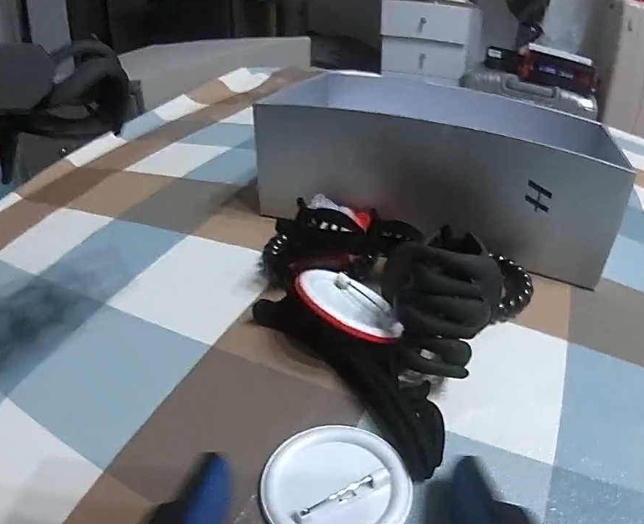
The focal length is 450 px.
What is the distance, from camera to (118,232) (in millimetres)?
242

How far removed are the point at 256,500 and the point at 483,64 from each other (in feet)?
5.472

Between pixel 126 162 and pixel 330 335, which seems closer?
pixel 330 335

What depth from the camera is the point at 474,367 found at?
152 mm

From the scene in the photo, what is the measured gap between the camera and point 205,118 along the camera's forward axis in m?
0.435

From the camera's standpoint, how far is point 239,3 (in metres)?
1.809

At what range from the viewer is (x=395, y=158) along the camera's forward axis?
20.3 centimetres

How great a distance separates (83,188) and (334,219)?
22.8 centimetres

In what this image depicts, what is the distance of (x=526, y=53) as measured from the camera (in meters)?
1.245

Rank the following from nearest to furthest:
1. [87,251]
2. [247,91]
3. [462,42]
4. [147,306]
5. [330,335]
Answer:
1. [330,335]
2. [147,306]
3. [87,251]
4. [247,91]
5. [462,42]

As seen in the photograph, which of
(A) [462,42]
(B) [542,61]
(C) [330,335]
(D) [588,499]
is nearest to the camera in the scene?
(D) [588,499]

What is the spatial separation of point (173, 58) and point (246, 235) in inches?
19.35

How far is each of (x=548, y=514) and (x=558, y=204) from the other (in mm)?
130

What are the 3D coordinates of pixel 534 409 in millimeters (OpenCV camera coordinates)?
(73, 48, 135)

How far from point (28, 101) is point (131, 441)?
107 millimetres

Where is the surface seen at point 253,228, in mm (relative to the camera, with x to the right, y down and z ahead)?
(-36, -18, 237)

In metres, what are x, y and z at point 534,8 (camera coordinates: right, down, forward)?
(0.834, -1.091, 1.498)

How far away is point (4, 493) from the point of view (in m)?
0.107

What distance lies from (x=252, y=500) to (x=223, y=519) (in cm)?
1.6

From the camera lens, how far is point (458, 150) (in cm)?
18.8

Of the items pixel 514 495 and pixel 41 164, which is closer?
pixel 514 495

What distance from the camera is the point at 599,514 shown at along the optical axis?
0.099 metres

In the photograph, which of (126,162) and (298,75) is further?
(298,75)
